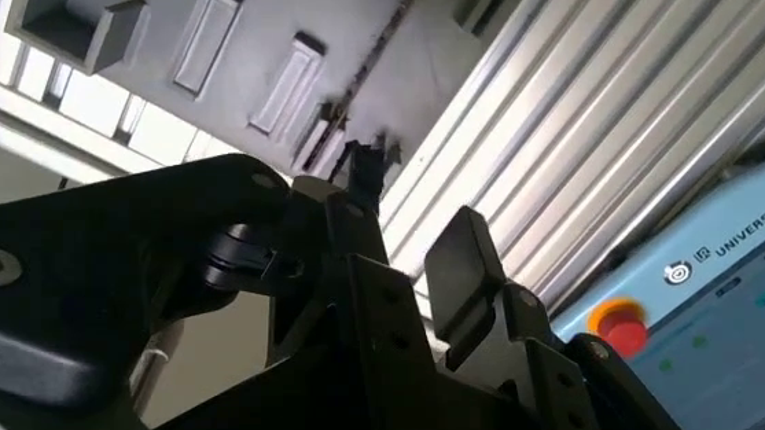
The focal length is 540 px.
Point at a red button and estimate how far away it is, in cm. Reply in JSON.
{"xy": [622, 330], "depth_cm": 33.0}
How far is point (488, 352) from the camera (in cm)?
11.0
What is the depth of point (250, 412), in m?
0.069
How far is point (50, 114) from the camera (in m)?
0.300
